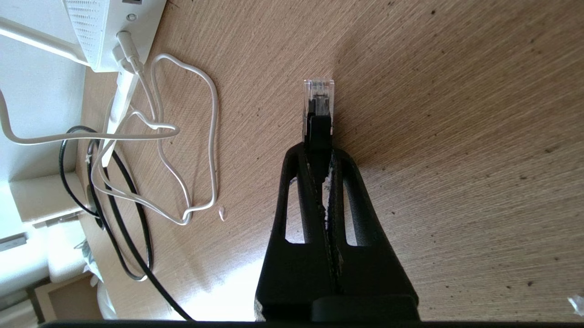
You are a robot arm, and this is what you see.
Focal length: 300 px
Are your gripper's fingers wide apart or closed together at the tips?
Closed together
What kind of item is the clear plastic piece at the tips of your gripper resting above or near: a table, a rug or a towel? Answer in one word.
Table
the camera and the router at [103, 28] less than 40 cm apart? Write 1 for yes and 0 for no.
1
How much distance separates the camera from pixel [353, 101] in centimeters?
12.4 cm
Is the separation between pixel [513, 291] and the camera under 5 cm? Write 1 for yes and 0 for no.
0
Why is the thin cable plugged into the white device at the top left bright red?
The thin cable plugged into that device is white, not bright red.
